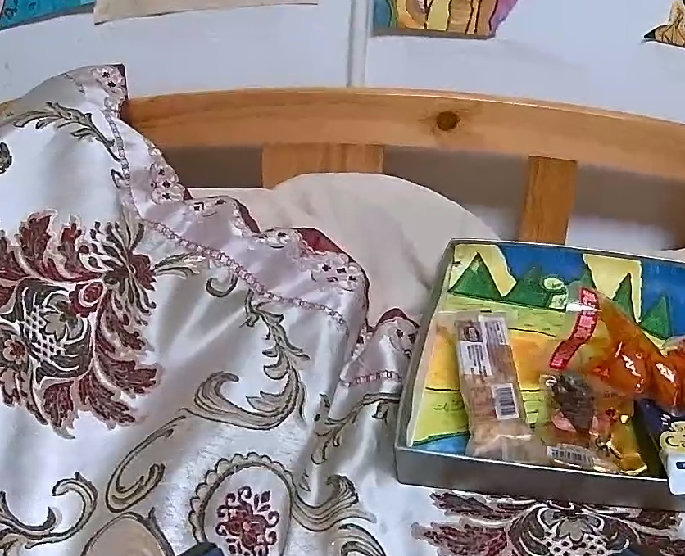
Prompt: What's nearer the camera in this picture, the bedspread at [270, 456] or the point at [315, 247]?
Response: I'd say the bedspread at [270, 456].

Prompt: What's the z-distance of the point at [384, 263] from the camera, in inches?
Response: I'd estimate 21.5in.

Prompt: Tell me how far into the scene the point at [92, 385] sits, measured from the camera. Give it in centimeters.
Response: About 35.6cm from the camera.

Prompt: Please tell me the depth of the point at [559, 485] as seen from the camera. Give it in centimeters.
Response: The camera is 32.6cm from the point at [559, 485].

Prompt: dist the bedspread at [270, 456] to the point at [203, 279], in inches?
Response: Estimated: 6.9in.

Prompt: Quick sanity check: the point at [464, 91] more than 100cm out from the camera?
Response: no

